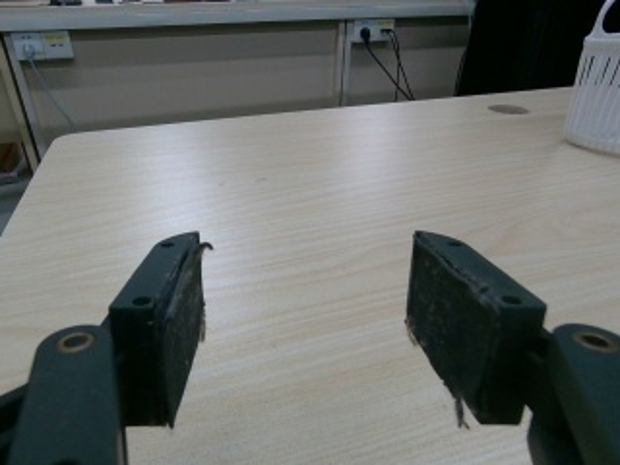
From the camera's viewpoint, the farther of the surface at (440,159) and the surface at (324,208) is the surface at (440,159).
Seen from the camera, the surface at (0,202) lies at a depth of 5 ft.
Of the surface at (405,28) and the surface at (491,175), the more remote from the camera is the surface at (405,28).
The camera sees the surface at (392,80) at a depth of 6 ft.
